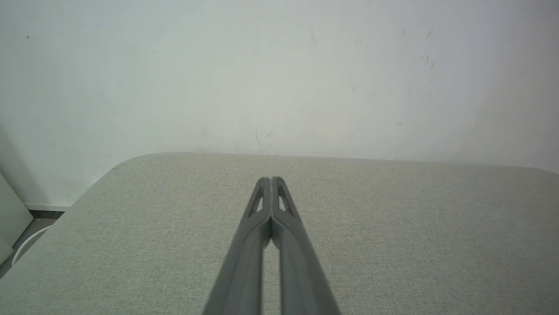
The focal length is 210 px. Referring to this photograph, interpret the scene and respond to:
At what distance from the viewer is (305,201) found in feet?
1.038

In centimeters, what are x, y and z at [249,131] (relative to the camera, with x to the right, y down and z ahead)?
(-7.8, -5.6, 58.6)

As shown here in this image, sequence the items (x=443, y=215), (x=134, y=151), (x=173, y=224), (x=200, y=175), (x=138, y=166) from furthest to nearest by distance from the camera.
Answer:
(x=134, y=151)
(x=138, y=166)
(x=200, y=175)
(x=443, y=215)
(x=173, y=224)

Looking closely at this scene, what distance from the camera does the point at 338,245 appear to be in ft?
0.831

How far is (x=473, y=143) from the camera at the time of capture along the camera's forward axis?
621 millimetres

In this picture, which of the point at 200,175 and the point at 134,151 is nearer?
the point at 200,175

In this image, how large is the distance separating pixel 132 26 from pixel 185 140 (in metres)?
0.285

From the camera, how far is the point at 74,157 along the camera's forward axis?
61.7cm

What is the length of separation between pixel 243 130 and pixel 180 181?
0.258 m

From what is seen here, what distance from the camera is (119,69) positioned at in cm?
49.1

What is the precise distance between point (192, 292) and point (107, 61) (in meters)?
0.537

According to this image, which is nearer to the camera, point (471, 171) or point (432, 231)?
point (432, 231)

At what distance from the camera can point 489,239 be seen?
0.269 m

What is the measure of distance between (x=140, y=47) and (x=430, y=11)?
63.6 cm

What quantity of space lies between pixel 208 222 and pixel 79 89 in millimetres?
523

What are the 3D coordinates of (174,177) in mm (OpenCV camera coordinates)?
(-179, 44, 371)

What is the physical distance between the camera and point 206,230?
0.269m

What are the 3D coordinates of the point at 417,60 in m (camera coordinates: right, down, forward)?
(0.328, -0.216, 0.495)

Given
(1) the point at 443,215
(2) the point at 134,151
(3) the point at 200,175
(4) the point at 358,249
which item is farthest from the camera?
(2) the point at 134,151

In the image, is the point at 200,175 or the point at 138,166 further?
the point at 138,166

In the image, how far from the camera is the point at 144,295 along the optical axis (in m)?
0.203

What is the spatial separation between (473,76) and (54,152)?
1.163 metres

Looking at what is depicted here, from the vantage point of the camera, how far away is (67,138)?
58.3 cm
